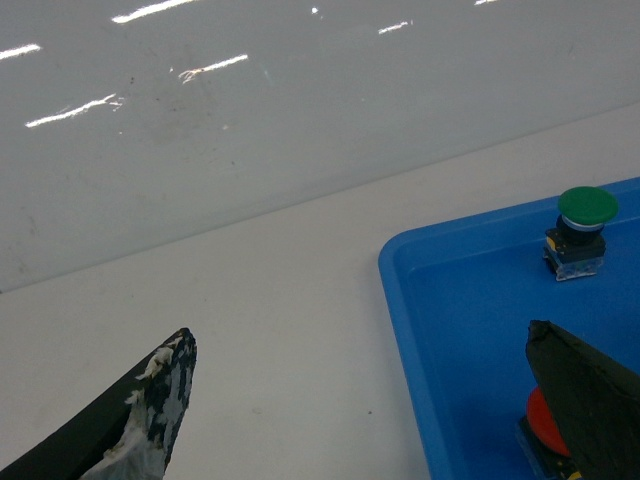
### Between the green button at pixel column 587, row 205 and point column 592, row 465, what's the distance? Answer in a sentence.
A string stretched from the green button at pixel column 587, row 205 to point column 592, row 465 would measure 25.9 cm.

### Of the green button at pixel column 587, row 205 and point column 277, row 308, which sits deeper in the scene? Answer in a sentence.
For the green button at pixel column 587, row 205 versus point column 277, row 308, the deeper object is point column 277, row 308.

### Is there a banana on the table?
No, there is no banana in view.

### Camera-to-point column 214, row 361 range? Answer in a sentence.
Point column 214, row 361 has a depth from the camera of 36.5 cm.

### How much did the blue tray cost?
I can't tell its price from the photo.

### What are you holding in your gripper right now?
I don't appear to be holding anything, as my fingers are spread apart with nothing gripped between them.

